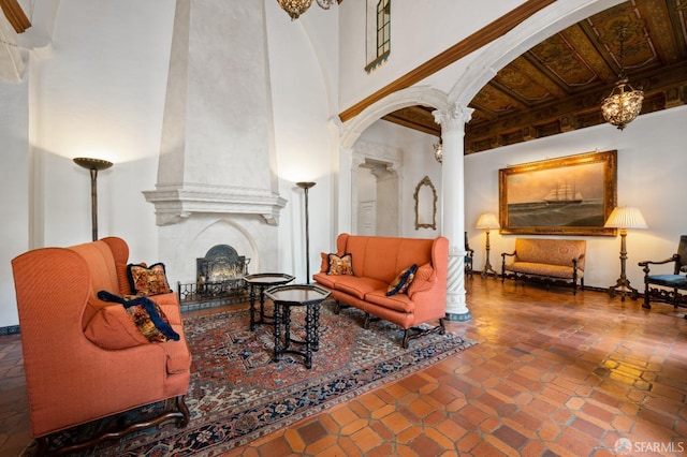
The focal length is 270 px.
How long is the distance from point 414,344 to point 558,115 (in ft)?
19.2

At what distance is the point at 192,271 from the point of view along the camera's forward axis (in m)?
4.58

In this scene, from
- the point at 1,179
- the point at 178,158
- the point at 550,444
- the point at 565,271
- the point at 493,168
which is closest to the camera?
the point at 550,444

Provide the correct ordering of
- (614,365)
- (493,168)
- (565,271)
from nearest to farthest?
(614,365) → (565,271) → (493,168)

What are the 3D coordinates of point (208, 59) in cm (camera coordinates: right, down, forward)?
(-218, -274, 439)

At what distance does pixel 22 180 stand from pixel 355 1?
6126 mm

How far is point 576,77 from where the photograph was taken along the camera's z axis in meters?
4.77

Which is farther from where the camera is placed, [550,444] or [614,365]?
[614,365]

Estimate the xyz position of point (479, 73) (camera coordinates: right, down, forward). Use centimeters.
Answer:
(167, -191, 334)

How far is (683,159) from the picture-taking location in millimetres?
4406

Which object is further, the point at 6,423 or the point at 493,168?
the point at 493,168

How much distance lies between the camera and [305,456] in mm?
1471

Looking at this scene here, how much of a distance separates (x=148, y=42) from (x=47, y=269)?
463 cm

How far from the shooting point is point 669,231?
4531mm

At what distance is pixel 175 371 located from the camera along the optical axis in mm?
1641

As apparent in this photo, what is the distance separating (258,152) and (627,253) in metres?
6.91

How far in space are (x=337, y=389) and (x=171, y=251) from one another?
3695 mm

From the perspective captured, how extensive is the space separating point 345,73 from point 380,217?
3.82 meters

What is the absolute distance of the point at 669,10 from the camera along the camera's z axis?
10.6 ft

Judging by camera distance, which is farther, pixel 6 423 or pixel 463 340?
pixel 463 340

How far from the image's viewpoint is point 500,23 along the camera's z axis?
3.07 m

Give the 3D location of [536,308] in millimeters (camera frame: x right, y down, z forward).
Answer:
(2983, 1238, 4195)

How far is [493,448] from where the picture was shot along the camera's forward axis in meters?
1.52
